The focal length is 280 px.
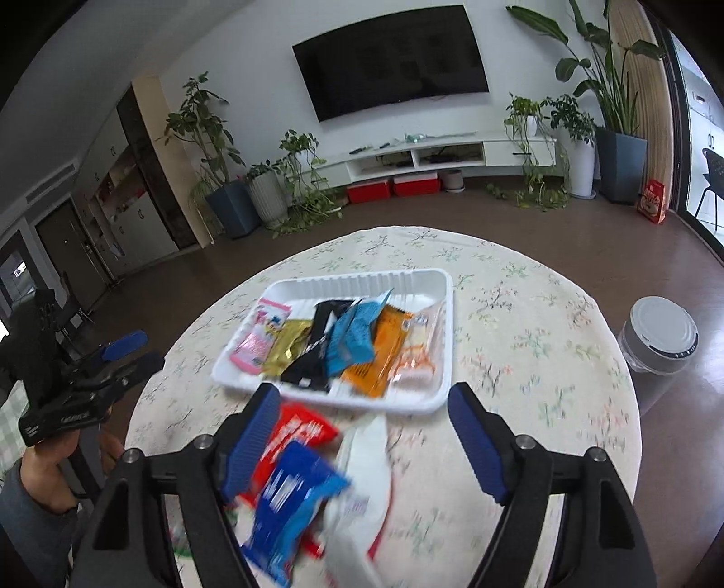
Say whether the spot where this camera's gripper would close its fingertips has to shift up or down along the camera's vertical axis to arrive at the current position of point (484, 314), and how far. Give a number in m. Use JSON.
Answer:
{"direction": "up", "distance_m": 0.037}

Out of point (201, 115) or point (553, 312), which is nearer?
point (553, 312)

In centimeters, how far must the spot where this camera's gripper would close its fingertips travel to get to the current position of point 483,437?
6.6

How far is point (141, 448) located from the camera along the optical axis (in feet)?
0.889

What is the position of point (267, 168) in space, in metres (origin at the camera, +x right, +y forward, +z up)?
(-0.787, 1.966, 1.206)

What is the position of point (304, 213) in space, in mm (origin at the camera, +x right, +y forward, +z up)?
(-478, 2122, 825)

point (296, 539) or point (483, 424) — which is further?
point (296, 539)

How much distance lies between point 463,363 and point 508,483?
0.691ft

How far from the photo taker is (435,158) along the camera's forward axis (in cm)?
175.0

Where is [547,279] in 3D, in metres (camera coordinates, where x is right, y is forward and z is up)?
(0.243, 0.304, 0.046)

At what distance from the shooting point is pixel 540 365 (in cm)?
22.6

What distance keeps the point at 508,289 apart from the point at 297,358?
26.7cm

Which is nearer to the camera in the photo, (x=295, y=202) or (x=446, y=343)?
(x=446, y=343)

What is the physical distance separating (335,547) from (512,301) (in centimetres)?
30.8

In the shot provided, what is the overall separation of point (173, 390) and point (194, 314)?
4.894ft

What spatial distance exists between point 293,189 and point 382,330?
1993mm

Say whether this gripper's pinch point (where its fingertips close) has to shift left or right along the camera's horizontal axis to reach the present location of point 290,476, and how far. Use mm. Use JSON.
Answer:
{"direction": "left", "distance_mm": 52}

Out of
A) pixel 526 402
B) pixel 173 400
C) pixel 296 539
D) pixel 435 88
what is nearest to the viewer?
pixel 296 539

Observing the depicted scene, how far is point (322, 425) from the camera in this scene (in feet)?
0.701

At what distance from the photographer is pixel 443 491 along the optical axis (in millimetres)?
174

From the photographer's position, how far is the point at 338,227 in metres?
1.846

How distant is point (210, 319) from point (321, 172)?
176.6 cm

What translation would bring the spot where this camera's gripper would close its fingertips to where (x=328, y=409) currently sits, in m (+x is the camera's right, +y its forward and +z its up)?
(-0.036, 0.134, -0.058)

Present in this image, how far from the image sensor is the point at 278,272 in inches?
20.73

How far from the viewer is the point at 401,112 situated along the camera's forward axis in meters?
1.661

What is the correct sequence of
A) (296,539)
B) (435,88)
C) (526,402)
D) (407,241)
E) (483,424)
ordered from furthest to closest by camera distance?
(435,88), (407,241), (526,402), (296,539), (483,424)

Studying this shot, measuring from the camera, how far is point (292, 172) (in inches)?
75.40
